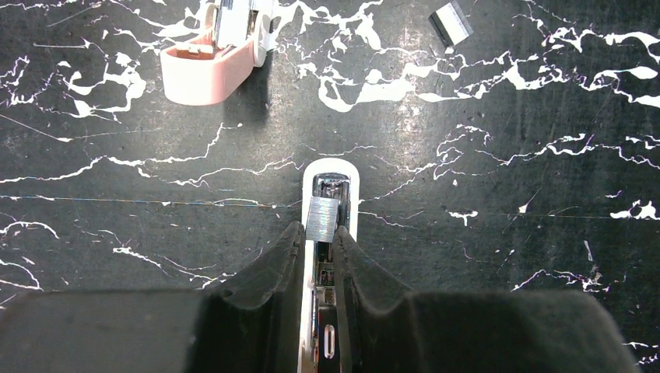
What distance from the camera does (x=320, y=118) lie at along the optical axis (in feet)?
0.60

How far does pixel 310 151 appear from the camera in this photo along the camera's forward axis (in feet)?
0.60

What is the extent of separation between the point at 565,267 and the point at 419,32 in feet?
0.52

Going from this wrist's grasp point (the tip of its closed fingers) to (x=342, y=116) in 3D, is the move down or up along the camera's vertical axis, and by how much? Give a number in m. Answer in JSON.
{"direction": "up", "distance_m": 0.057}

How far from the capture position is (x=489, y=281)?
0.19 meters

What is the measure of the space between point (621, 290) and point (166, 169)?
27.1cm

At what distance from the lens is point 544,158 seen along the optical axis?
0.19 meters

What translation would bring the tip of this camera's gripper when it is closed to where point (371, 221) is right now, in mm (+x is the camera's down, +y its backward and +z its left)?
(0, -39, -29)

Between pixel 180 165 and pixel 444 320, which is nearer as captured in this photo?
pixel 444 320

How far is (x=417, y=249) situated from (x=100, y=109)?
0.19m

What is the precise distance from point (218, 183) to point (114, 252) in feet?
0.23

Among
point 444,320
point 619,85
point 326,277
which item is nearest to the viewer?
point 444,320

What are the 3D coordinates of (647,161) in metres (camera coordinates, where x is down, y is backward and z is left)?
(-0.016, -0.190, -0.185)

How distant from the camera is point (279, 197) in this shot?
0.18m

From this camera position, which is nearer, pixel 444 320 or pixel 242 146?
pixel 444 320

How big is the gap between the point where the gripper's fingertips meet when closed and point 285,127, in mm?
63

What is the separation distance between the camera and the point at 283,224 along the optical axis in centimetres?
18.7

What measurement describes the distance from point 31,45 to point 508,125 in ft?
0.85

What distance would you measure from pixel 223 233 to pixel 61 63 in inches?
4.85

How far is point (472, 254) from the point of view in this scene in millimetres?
192

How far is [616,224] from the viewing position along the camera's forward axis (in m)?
0.19

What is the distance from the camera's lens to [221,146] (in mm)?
182

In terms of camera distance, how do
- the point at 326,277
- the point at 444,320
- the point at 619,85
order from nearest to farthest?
the point at 444,320
the point at 326,277
the point at 619,85

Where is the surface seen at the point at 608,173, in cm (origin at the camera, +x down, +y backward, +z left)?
(-0.9, -19.0, -16.3)

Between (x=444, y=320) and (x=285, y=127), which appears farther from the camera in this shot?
(x=285, y=127)

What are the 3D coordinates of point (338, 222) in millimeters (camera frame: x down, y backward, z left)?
(16, -163, -7)

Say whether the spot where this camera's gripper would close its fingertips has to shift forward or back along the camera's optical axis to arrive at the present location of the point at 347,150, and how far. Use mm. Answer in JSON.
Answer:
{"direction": "forward", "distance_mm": 34}
